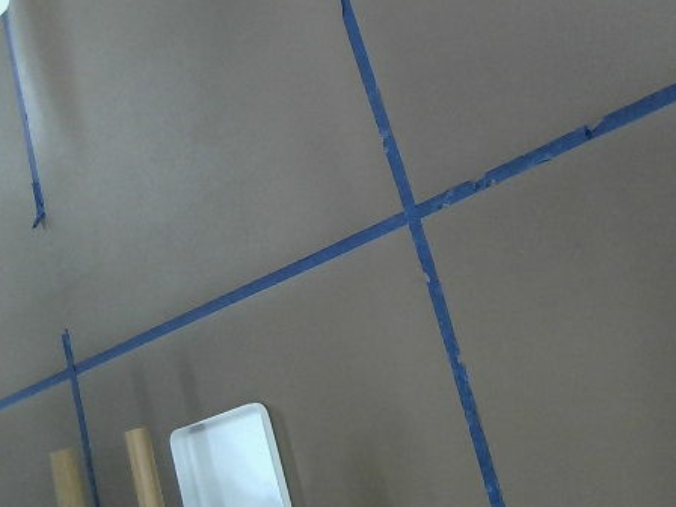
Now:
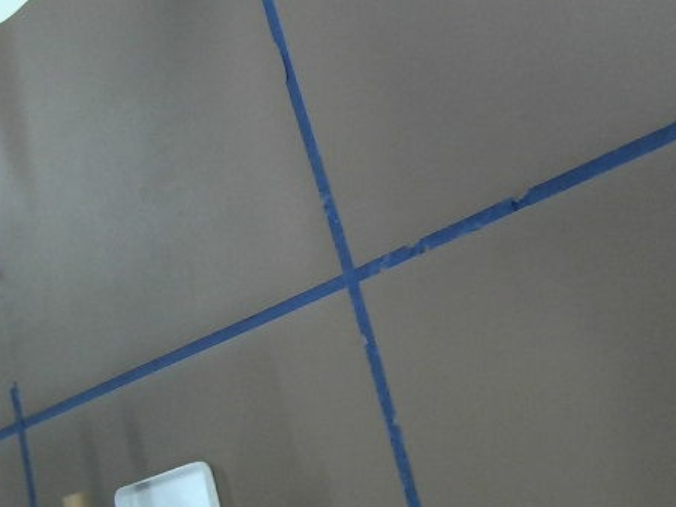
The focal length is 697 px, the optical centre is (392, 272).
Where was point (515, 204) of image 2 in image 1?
[589, 133]
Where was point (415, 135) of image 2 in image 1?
[481, 64]
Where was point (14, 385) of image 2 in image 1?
[65, 332]
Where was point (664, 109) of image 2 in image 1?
out of view
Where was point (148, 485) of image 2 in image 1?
[203, 426]
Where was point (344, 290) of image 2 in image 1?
[405, 227]
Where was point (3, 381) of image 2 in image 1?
[55, 328]
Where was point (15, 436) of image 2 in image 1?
[68, 382]
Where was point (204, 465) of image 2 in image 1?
[260, 406]
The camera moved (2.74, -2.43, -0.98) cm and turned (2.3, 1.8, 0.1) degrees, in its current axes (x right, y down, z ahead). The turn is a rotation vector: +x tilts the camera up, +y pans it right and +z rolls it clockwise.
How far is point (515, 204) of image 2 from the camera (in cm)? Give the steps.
Same point in image 1: (589, 133)
Lens distortion: small
Corrected for the turn = (589, 133) rotated by (-2.3, -1.8, -0.1) degrees = (564, 163)
Shift in x = 564 − 515 = 49 px
Pixels from centre = 564 − 392 = 172 px
Depth = (focal length × move right − pixels from centre × move ahead) / shift = (697 × 2.74 − 172 × (-0.98)) / 49 = (1909.78 − (-168.56)) / 49 = 2078.34 / 49 = 42.4 cm
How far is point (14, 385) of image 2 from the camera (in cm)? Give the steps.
Same point in image 1: (65, 332)
Lens distortion: small
Corrected for the turn = (65, 332) rotated by (-2.3, -1.8, -0.1) degrees = (37, 362)
Shift in x = 37 − 14 = 23 px
Pixels from centre = 37 − 392 = -355 px
Depth = (focal length × move right − pixels from centre × move ahead) / shift = (697 × 2.74 − (-355) × (-0.98)) / 23 = (1909.78 − 347.9) / 23 = 1561.88 / 23 = 67.9 cm
